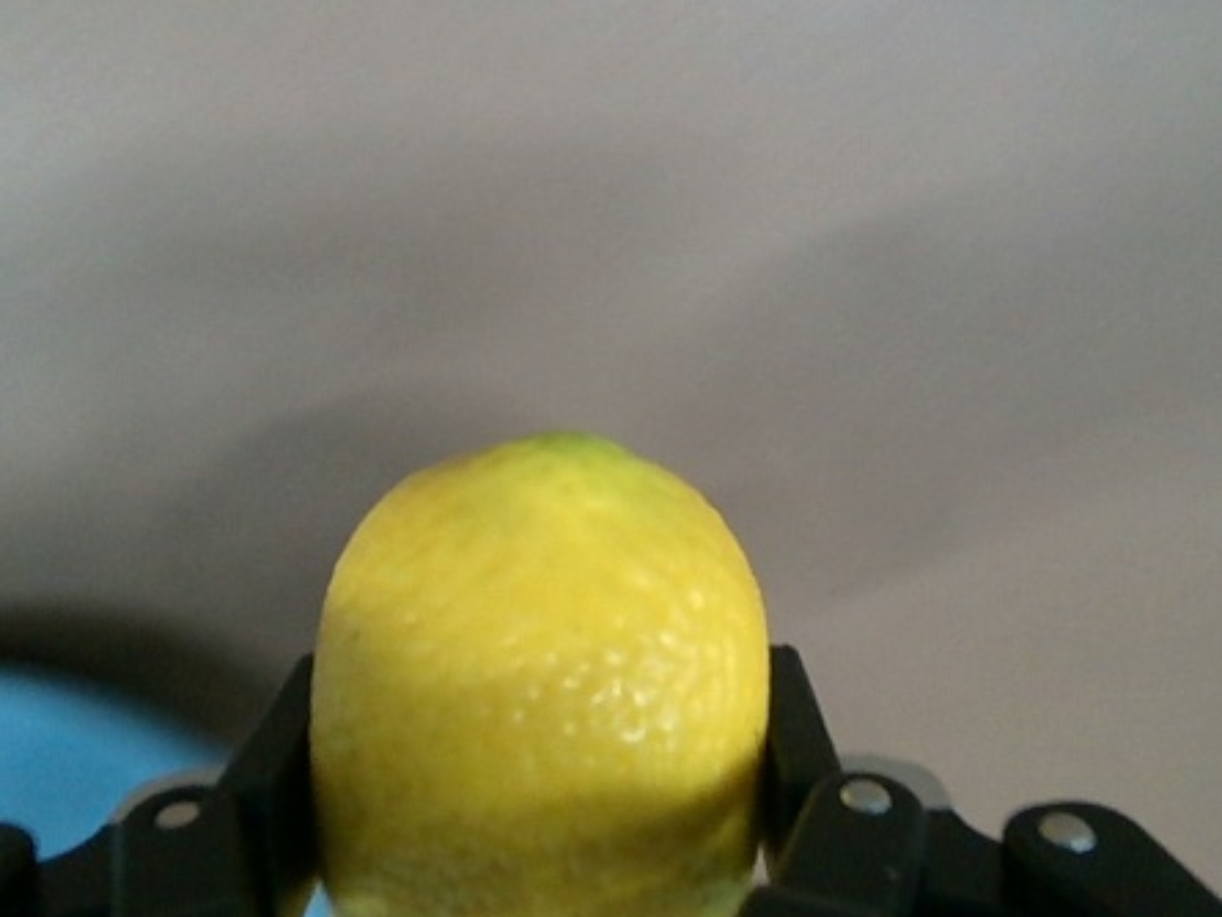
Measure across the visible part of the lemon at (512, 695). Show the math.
Actual span ~ 5.6 cm
Edges: (314, 695), (767, 695)
Span in the image = 767 - 314 = 453 px
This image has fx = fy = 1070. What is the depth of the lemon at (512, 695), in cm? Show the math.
Distance = focal length * actual span / span in the image = 1070 * 5.6 / 453 = 13.2 cm
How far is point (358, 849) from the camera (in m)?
0.12
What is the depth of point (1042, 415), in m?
0.26
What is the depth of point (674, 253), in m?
0.24
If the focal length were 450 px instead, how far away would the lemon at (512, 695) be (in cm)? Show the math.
Distance = focal length * actual span / span in the image = 450 * 5.6 / 453 = 5.6 cm
